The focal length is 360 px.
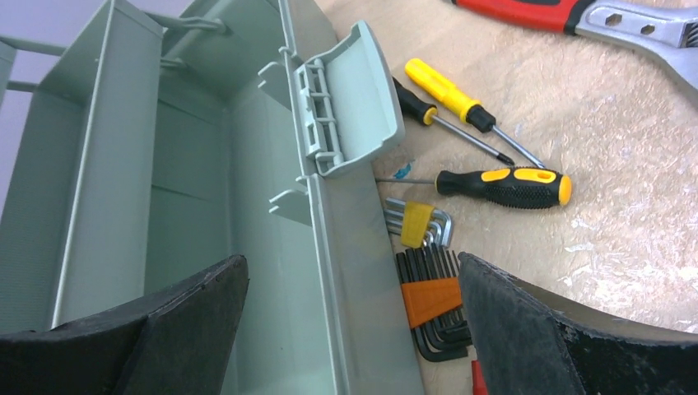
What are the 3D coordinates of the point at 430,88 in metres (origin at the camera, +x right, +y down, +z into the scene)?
(0.059, -0.089, 0.279)

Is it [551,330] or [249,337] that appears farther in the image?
[249,337]

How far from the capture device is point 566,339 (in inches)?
2.83

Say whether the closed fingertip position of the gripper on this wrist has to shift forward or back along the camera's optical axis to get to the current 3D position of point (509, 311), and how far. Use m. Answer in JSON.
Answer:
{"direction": "back", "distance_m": 0.050}

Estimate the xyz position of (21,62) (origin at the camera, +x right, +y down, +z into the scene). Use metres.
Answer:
(-0.325, -0.137, 0.344)

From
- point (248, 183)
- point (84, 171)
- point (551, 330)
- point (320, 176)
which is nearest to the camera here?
point (551, 330)

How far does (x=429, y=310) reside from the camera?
236mm

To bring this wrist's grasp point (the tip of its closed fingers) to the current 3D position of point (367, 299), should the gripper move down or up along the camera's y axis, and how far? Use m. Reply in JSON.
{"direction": "down", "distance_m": 0.028}

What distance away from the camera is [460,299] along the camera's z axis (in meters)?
0.23

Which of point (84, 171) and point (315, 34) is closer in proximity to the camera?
point (84, 171)

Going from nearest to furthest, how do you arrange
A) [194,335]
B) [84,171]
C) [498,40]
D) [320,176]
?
[194,335]
[320,176]
[84,171]
[498,40]

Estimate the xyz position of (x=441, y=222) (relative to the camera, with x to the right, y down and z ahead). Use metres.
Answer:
(0.062, 0.014, 0.256)

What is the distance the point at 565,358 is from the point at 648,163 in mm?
183

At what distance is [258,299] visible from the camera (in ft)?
1.12

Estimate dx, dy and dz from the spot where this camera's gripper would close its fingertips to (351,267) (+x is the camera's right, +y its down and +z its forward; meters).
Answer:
(-0.001, 0.009, 0.046)

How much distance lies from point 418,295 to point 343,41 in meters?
0.17

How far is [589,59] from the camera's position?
0.23m

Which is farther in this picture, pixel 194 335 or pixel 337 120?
pixel 337 120

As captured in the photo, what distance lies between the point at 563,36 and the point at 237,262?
0.849 feet

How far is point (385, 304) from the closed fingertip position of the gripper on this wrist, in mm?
82

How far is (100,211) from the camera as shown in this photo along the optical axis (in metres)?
0.22

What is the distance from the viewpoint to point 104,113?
0.25m

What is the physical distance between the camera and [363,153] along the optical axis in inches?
7.70

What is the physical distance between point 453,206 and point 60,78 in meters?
0.41

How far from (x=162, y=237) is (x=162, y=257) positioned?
0.02 metres

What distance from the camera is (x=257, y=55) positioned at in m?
0.41

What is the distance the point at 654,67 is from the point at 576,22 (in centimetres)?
5.5
